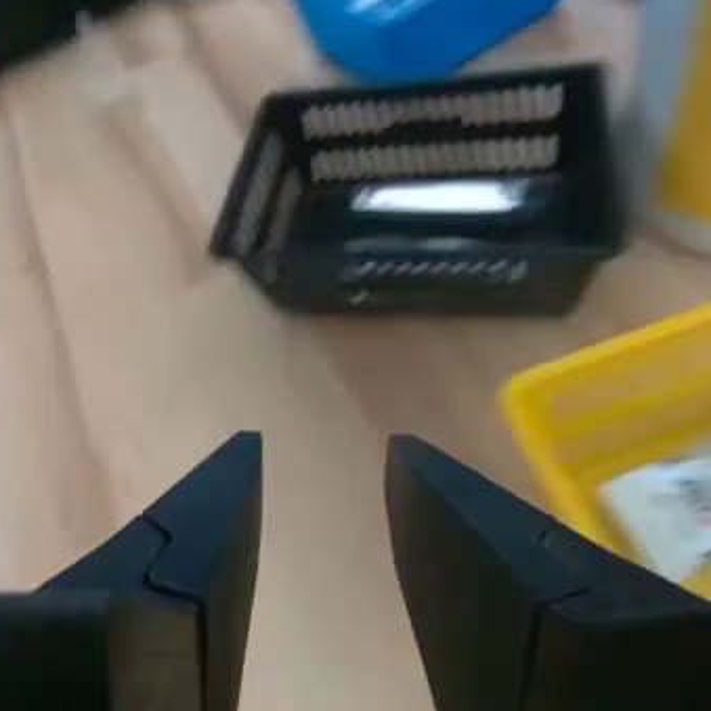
Operator: In image terms, is the yellow bin at (609, 410) left of the end effector?
Robot: No
Operator: What lateral offset do the fingertips have to make up to be aligned with the black bin at (424, 200) (cm)? Digits only. Positive means right.
Robot: +6
Operator: Along the gripper's forward direction, how far do the fingertips have left to the yellow bin at (609, 410) (cm)? Digits only.
Robot: 10
Operator: Given the gripper's current pointing direction, how far ahead of the fingertips is the black bin at (424, 200) (cm)? Digits only.
Robot: 23
